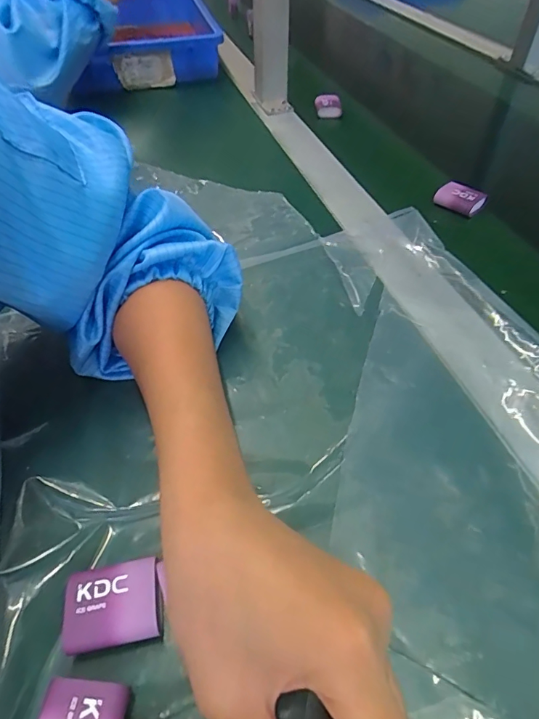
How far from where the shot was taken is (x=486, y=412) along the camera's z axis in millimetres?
285

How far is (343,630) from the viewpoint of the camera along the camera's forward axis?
13.9 centimetres

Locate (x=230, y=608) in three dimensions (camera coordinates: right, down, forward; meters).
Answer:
(-0.013, 0.085, 0.151)

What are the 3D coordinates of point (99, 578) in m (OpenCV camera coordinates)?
(-0.081, 0.104, 0.212)

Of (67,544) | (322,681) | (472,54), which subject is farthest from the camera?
(472,54)

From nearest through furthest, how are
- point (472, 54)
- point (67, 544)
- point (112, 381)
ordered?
point (67, 544) → point (112, 381) → point (472, 54)

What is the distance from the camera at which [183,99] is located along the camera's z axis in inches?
27.35

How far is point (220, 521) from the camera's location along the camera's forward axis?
0.564 ft

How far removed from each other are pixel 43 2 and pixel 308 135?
341 millimetres

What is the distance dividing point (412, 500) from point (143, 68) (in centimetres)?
72.4

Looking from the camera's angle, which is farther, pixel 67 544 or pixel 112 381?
pixel 112 381

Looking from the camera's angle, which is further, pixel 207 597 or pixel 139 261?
pixel 139 261

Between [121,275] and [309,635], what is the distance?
21.0 centimetres

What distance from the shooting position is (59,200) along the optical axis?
0.725 feet

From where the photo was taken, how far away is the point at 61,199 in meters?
0.222

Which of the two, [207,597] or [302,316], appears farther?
[302,316]

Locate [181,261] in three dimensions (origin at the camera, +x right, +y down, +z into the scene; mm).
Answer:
(-57, -63, 286)

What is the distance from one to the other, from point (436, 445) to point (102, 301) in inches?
8.65

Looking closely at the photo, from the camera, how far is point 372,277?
370 millimetres

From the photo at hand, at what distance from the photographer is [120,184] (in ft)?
0.838

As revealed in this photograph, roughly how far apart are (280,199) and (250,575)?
1.241 feet

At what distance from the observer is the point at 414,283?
0.367 m

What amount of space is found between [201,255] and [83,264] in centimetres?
7.5
